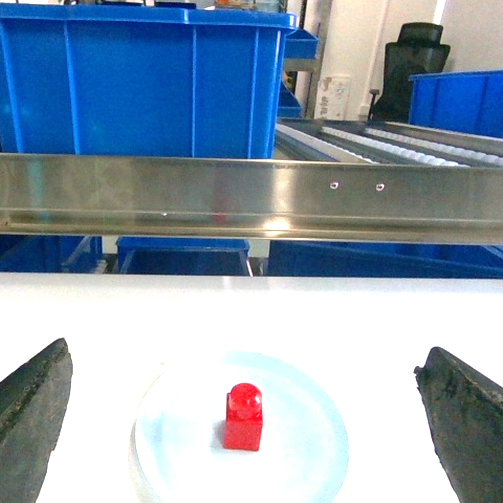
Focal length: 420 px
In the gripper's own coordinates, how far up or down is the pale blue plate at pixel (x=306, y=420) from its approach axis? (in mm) 250 mm down
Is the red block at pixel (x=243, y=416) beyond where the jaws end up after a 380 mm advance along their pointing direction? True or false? false
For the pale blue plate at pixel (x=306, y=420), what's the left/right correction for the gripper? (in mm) 79 mm to the right
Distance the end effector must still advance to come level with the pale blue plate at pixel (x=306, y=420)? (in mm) 184 mm
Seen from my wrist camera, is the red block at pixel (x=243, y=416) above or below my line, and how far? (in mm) 214 mm down
